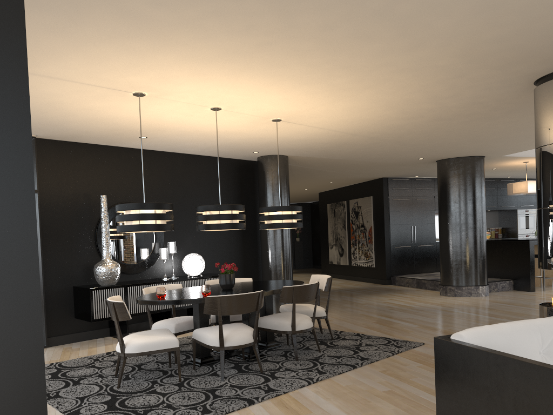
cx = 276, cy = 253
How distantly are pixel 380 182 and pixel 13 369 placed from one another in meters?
11.5

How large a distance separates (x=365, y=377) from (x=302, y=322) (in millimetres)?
1015

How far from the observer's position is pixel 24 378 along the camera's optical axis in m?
1.33

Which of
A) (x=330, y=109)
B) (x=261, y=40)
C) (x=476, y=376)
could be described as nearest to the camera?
(x=476, y=376)

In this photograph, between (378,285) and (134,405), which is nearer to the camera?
(134,405)

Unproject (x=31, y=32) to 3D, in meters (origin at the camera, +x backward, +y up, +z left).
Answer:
(-3.17, 1.47, 1.63)

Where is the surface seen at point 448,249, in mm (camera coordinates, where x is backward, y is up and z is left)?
(-9495, 66, -3426)

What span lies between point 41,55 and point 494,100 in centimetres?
453

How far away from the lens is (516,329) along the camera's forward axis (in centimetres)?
248

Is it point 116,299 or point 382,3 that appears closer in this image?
point 382,3

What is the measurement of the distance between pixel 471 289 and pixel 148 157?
648cm

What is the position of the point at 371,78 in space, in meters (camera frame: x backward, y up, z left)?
(-4.38, 1.61, -0.87)

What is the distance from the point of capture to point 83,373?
4.83 m

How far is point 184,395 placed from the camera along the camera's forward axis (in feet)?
13.1

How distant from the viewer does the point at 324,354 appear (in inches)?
205

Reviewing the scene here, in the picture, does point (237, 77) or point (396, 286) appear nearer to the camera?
point (237, 77)

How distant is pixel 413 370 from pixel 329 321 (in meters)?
2.86

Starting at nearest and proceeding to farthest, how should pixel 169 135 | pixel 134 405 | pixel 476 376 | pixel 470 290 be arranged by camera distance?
pixel 476 376 → pixel 134 405 → pixel 169 135 → pixel 470 290

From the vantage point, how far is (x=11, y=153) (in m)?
1.31

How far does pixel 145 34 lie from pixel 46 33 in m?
0.65

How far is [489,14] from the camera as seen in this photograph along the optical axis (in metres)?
3.18

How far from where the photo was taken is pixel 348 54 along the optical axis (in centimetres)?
378

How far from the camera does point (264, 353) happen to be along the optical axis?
5361 mm
